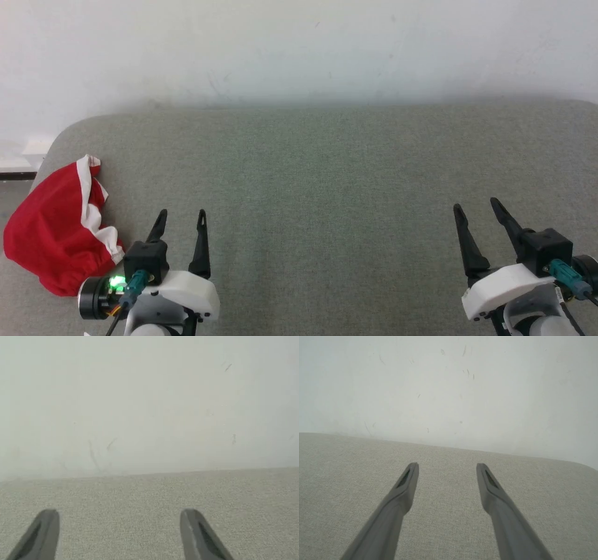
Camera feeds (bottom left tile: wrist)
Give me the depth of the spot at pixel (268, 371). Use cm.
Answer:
Approximately 54.6 centimeters.
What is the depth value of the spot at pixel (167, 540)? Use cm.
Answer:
Approximately 31.5 centimeters.
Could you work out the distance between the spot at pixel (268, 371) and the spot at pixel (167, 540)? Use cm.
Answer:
Approximately 36.8 centimeters.
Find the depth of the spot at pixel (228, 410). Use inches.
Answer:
Approximately 22.6 inches.
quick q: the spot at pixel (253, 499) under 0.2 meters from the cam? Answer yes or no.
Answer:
No.
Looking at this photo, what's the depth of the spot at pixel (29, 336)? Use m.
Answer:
Approximately 0.475 meters.
